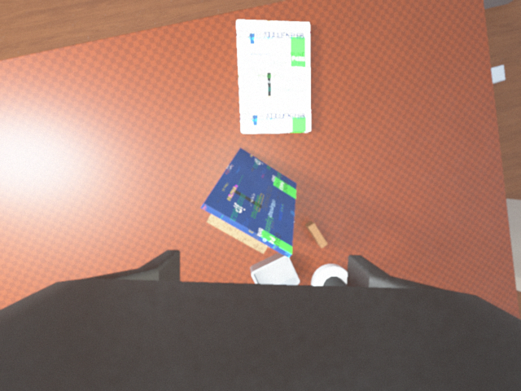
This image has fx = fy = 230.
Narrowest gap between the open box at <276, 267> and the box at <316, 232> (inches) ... 2.8 inches
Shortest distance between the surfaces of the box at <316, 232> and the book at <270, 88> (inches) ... 7.6 inches
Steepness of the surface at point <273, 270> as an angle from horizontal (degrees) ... 0 degrees
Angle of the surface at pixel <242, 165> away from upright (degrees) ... 31 degrees
